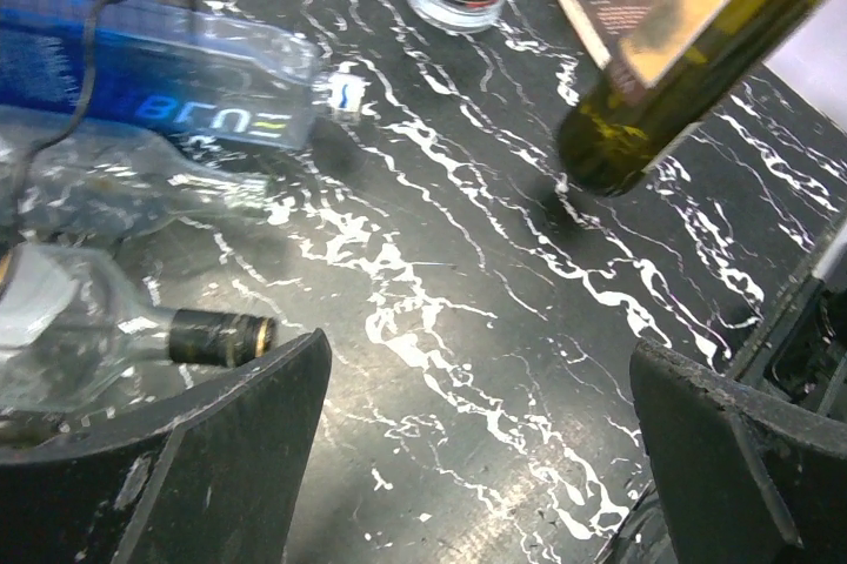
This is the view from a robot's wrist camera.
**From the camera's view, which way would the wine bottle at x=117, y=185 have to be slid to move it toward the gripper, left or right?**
right

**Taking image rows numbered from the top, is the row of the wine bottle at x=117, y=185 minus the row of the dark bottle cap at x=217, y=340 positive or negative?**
negative

